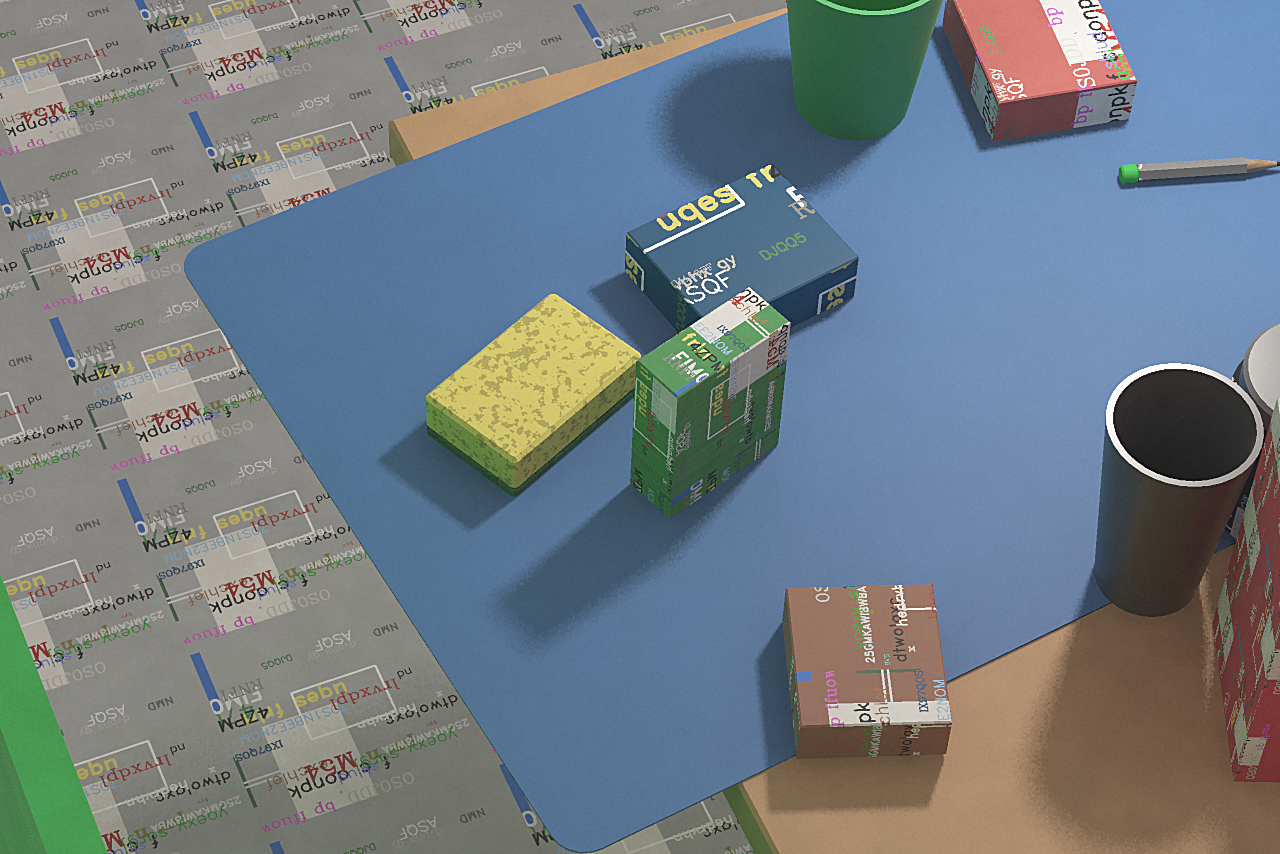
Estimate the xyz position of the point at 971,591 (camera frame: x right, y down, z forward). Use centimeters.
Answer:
(15.5, 7.7, 155.9)

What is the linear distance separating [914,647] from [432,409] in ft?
0.86

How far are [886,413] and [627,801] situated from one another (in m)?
0.26

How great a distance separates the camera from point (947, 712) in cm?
148.4

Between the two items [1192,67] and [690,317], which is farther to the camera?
[1192,67]

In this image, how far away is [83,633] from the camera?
2362 mm

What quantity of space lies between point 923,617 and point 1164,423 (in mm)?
142

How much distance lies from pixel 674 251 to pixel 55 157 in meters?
1.12

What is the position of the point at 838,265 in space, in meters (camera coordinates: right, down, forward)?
(0.098, -0.080, 1.643)

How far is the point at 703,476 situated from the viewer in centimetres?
157.6

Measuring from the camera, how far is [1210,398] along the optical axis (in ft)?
4.94

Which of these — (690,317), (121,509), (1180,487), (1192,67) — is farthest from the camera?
(121,509)

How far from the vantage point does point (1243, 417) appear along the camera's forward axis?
149.5 centimetres

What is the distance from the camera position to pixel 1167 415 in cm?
152.2

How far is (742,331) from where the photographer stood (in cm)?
153.3

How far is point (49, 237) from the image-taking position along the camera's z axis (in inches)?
102.13

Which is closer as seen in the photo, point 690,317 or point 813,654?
point 813,654

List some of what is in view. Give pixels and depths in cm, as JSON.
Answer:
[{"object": "sponge", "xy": [532, 394], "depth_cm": 158.7}, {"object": "box", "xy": [708, 402], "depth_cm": 153.2}]
